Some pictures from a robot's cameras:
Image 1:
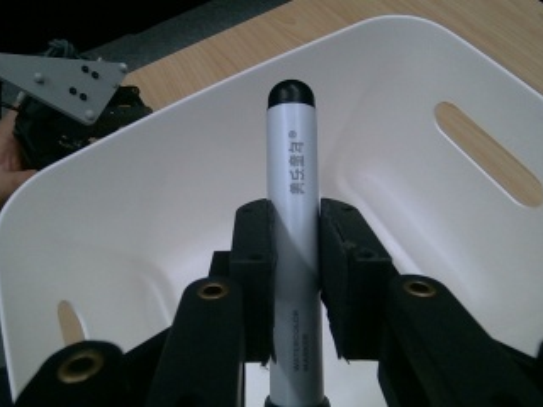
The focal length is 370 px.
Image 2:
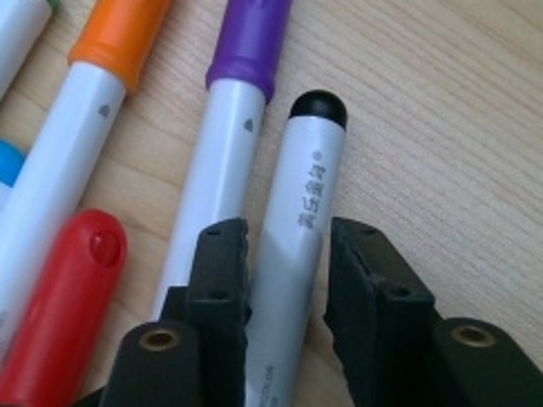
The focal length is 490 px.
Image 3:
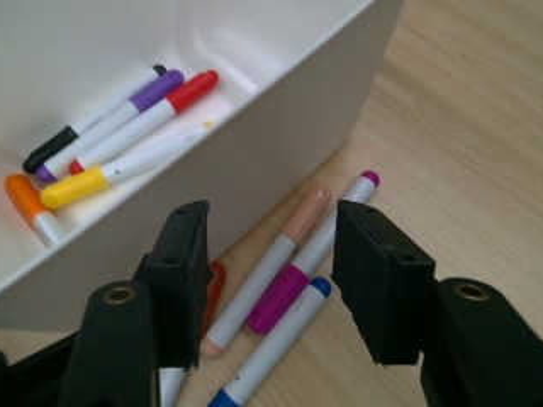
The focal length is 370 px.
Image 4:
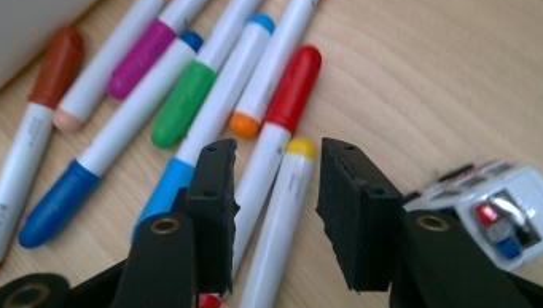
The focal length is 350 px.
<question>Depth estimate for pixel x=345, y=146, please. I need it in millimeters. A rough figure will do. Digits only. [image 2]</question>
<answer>129</answer>
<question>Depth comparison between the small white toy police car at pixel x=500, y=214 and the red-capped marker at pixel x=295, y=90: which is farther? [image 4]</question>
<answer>red-capped marker</answer>
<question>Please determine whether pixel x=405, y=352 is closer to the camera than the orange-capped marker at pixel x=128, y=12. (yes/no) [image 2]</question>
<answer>Yes.</answer>
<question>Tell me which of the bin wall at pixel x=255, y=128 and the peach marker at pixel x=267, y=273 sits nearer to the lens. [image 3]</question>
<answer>bin wall</answer>
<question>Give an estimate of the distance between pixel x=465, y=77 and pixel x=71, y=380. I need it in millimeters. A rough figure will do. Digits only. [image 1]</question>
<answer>221</answer>
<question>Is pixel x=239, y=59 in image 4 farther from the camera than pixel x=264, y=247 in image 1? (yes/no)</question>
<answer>Yes.</answer>
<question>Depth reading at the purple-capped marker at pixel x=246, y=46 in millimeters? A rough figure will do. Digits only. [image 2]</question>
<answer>118</answer>
